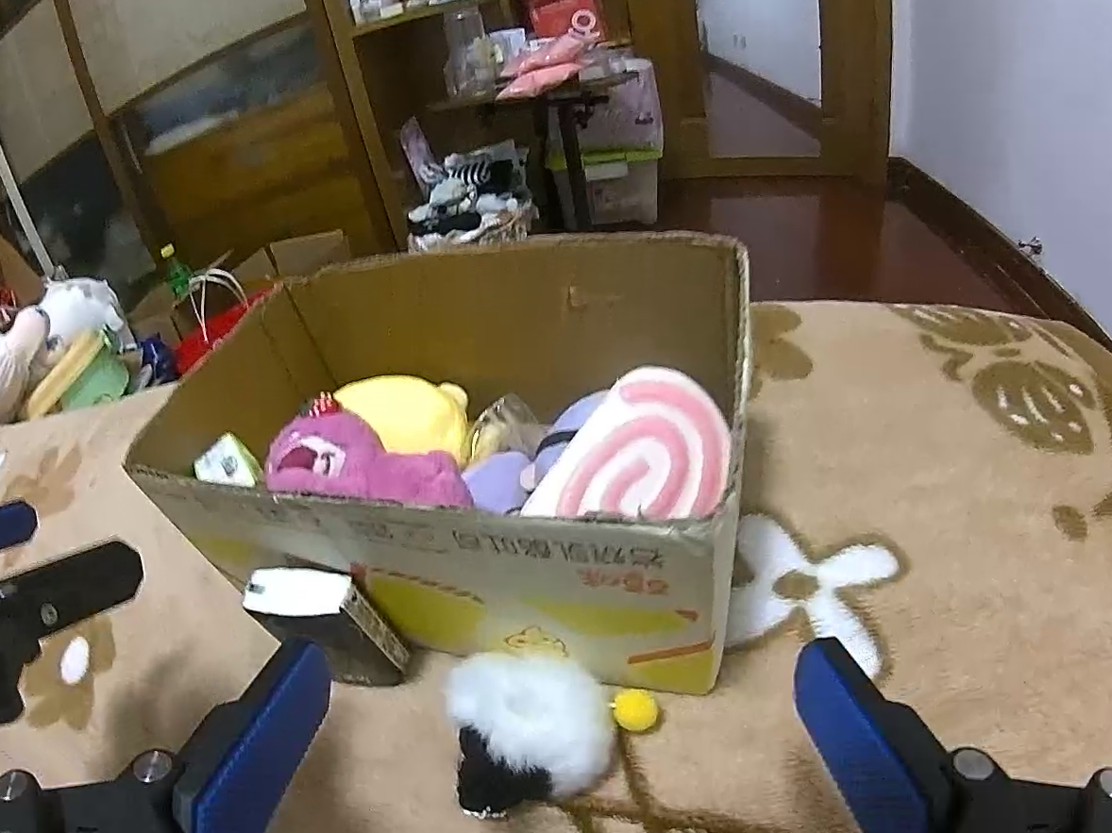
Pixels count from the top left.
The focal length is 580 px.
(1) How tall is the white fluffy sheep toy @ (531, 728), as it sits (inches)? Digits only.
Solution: 1.5
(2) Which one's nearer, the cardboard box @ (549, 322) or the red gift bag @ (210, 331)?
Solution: cardboard box
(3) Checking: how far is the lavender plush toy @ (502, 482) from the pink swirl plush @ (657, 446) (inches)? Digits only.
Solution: 3.5
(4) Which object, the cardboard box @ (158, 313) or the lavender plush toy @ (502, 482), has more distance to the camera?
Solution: cardboard box
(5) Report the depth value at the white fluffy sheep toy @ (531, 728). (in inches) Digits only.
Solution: 6.7
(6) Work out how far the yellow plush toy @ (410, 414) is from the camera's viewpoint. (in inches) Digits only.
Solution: 10.7
